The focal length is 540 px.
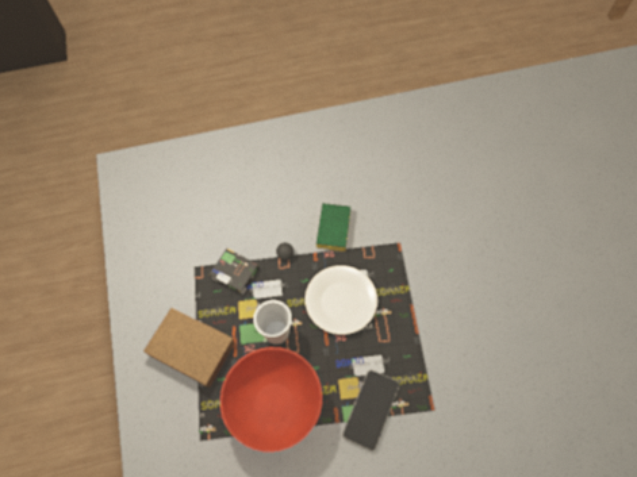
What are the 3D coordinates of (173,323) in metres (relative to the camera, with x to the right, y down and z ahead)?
(-0.311, 0.183, 1.164)

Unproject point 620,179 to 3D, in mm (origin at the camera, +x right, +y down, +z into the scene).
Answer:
(749, -147, 1356)

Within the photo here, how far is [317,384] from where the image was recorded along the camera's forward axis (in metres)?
1.082

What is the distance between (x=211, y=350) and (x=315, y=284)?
0.269m

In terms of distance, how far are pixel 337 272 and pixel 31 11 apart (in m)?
1.882

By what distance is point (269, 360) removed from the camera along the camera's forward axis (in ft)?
3.710

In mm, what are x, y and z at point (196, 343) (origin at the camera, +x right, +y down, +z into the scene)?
(-257, 223, 1145)

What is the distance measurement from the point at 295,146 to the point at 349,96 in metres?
1.096

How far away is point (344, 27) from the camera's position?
2.584 m

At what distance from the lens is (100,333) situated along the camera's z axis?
196.6cm

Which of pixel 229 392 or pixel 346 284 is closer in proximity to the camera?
pixel 229 392

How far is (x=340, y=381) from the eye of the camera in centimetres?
115.0

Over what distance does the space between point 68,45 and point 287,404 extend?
2201 mm

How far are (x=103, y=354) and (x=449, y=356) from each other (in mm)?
1306

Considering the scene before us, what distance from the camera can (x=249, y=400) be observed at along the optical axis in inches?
44.39

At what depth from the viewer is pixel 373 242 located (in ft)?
4.228

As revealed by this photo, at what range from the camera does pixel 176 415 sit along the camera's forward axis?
112.5 cm

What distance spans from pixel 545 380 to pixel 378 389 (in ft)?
1.169

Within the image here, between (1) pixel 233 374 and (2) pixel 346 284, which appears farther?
(2) pixel 346 284

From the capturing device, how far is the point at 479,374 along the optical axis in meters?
1.156
